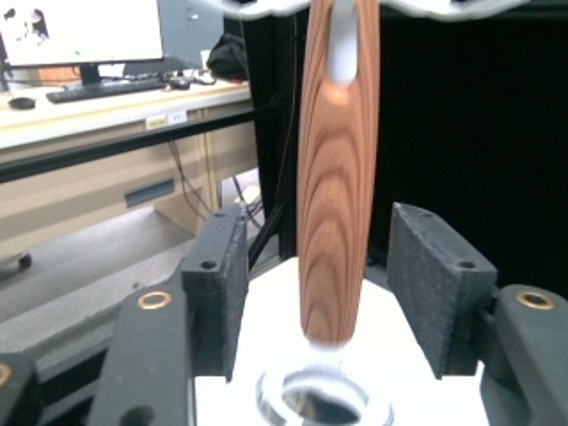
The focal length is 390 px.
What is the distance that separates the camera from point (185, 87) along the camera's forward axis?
61.51 inches

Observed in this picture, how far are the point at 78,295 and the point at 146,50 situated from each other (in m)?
1.070

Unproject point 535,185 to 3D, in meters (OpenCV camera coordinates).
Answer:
(0.650, -0.071, 1.000)

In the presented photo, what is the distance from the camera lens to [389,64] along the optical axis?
1.164 metres

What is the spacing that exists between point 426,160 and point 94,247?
5.062ft

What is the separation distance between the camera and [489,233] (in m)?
1.124

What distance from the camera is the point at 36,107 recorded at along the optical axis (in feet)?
4.273

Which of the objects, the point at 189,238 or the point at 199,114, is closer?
the point at 199,114

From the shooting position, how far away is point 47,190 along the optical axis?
4.178 ft

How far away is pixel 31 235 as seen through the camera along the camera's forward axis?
1.284m

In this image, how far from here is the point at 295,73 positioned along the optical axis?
1.252 metres

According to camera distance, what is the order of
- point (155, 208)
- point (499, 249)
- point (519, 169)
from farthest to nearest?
1. point (155, 208)
2. point (499, 249)
3. point (519, 169)

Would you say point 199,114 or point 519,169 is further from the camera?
point 199,114

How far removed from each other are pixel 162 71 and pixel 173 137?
2.560 feet

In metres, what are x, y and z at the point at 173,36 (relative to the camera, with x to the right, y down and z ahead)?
(-1.236, -1.966, 4.254)

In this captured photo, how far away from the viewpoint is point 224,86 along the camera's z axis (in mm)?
1615

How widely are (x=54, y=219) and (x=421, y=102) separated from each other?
1263 mm
